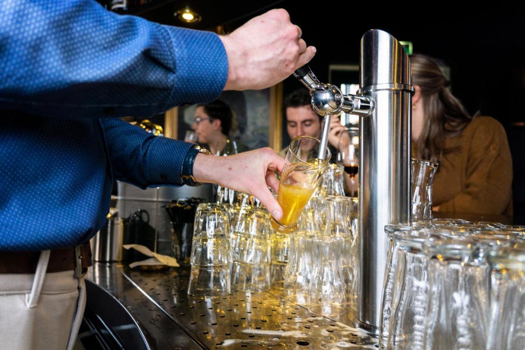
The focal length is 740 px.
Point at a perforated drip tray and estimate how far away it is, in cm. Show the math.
Position in the image: (245, 317)
Edges: (122, 271), (376, 346)
Size in the image = √((376 - 122)² + (346 - 271)²) = 265 px
Real size ≈ 40.7 cm
Depth = focal length × real size / size in the image = 740 × 40.7 / 265 = 113.7 cm
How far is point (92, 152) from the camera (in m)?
1.016
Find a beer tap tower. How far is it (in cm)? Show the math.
Position in the image: (374, 153)
Edges: (371, 31), (378, 330)
Size in the image = √((378 - 371)² + (330 - 31)²) = 299 px
Real size ≈ 43.2 cm
Depth = focal length × real size / size in the image = 740 × 43.2 / 299 = 106.9 cm
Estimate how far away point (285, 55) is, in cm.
97.7
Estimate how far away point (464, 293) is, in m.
0.798
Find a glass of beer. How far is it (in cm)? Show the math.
Position in the image: (298, 180)
Edges: (283, 233), (312, 137)
Size in the image = √((312 - 283)² + (233 - 137)²) = 100 px
Real size ≈ 15.1 cm
Depth = focal length × real size / size in the image = 740 × 15.1 / 100 = 111.7 cm
